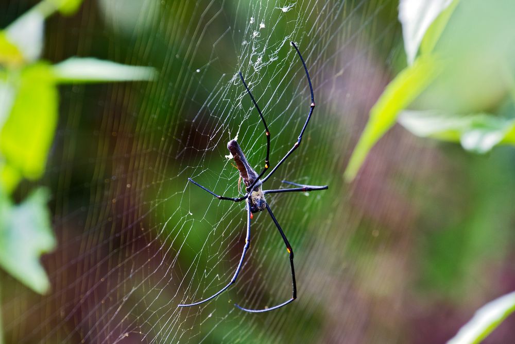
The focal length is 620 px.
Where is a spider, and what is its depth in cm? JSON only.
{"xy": [258, 192], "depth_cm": 32.4}
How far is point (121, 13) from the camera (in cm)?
39.1
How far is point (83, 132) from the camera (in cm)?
41.4
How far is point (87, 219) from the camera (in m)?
0.407
